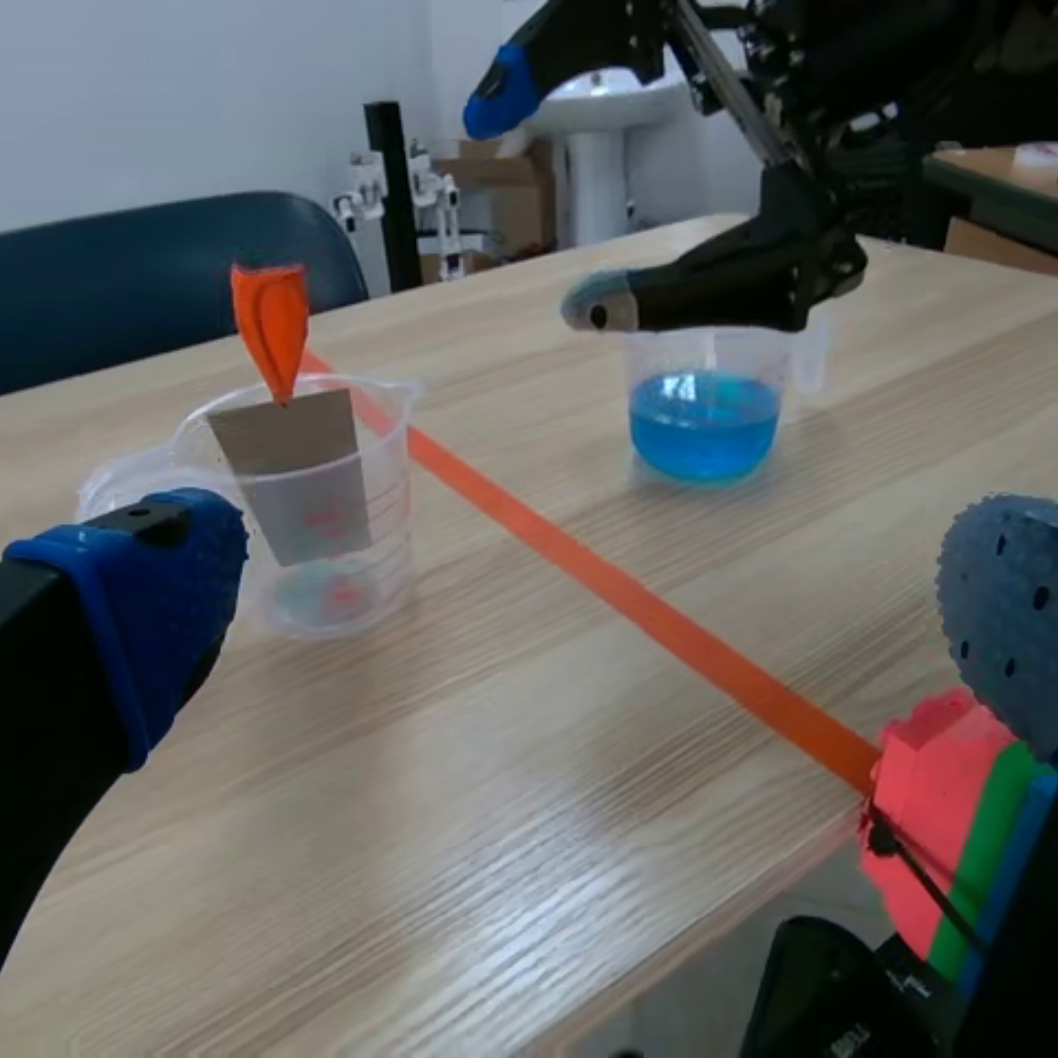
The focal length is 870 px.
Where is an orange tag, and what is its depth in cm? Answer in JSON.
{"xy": [270, 298], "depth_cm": 22.1}
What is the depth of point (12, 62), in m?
1.313
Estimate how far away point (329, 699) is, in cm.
33.2
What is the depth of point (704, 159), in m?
2.659
